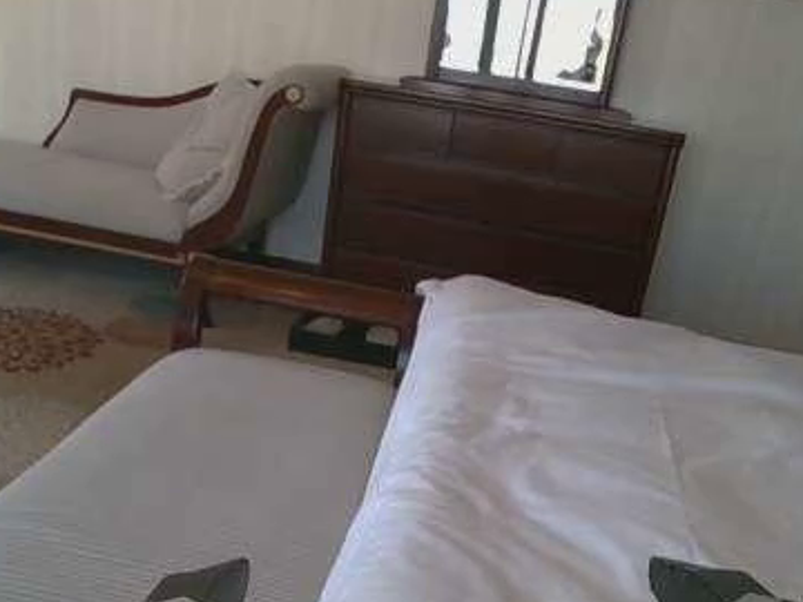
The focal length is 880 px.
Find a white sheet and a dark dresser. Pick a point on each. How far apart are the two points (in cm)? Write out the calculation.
White sheet: at (565, 442), depth ≈ 104.9 cm
Dark dresser: at (536, 195), depth ≈ 300.8 cm
Gap in the image plane ≈ 74.5 cm
Depth gap = 300.8 − 104.9 = 195.9 cm
Straight-line distance = √(gap in the image plane² + depth gap²) = √(74.5² + 195.9²) = 209.6 cm
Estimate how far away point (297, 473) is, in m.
1.24
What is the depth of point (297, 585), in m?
1.00
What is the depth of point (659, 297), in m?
3.54
